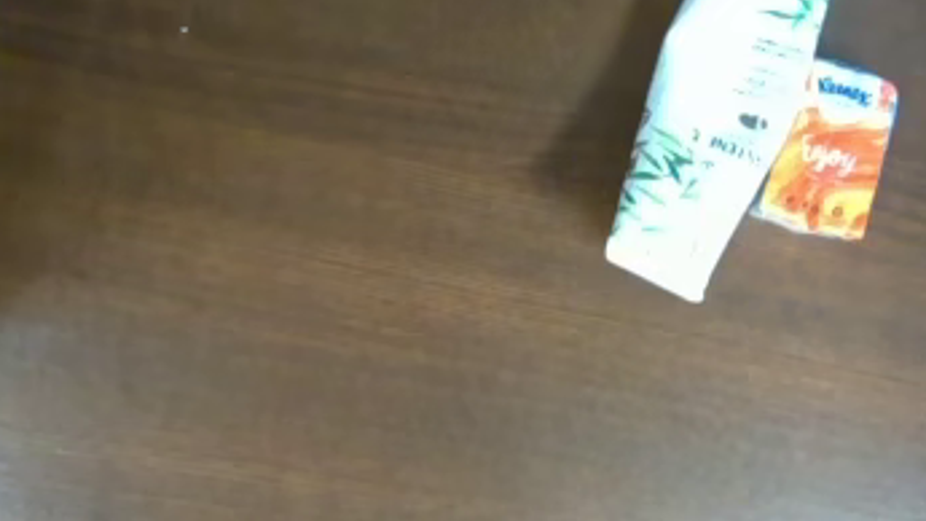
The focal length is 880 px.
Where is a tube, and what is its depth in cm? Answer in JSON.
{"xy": [736, 60], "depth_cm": 38.8}
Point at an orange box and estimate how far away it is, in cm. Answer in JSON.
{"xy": [819, 189], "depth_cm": 40.0}
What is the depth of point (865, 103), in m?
0.400
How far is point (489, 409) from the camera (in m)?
0.424
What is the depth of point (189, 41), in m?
0.410
